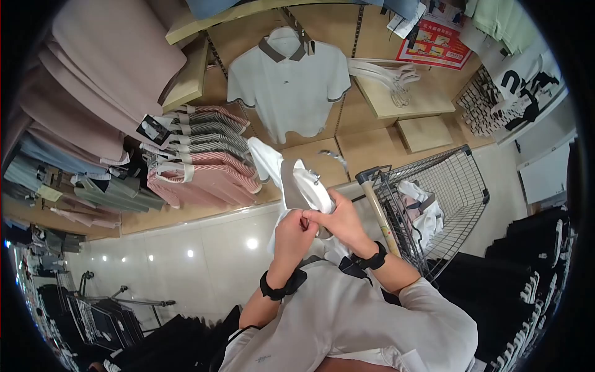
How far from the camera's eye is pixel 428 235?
777mm

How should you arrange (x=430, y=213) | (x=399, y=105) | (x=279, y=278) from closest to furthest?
(x=279, y=278)
(x=399, y=105)
(x=430, y=213)

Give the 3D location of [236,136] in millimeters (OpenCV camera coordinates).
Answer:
(-265, -232, 842)

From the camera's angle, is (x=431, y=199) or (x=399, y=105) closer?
(x=399, y=105)

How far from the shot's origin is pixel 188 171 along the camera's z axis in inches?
25.11

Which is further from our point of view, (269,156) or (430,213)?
(430,213)

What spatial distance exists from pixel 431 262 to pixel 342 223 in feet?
2.16

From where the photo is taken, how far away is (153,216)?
133.5 centimetres

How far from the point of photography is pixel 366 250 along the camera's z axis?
321 millimetres

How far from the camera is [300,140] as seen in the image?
1.42 metres

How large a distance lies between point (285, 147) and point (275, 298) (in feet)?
3.94

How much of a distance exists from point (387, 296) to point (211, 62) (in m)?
1.01

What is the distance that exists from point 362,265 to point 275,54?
713 millimetres

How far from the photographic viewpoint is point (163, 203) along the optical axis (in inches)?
48.34

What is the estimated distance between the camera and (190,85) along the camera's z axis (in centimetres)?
38.8

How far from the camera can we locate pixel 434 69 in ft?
2.52

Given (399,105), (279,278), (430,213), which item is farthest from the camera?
(430,213)

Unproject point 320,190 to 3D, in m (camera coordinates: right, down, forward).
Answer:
(0.048, 0.008, 0.331)

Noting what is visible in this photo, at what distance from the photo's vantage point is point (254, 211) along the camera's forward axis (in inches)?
54.36

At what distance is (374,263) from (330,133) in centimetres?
121.3

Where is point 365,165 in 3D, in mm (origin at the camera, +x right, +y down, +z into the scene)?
(528, -148, 1306)

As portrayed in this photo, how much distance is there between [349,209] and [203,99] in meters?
0.81
